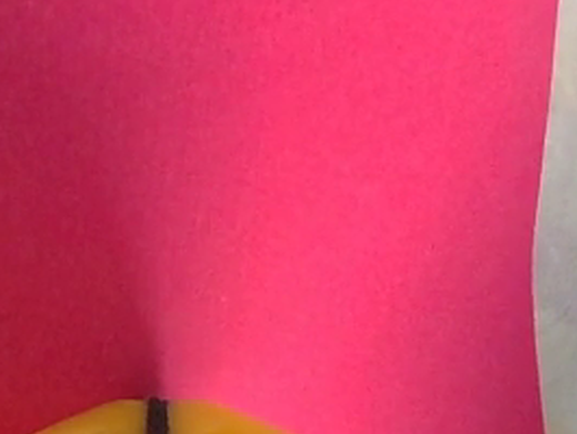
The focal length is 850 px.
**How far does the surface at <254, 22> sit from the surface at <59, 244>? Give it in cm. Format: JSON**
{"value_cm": 2.8}

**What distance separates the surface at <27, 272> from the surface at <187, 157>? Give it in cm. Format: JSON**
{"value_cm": 1.9}

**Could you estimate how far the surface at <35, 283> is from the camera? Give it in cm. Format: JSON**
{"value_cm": 7.6}

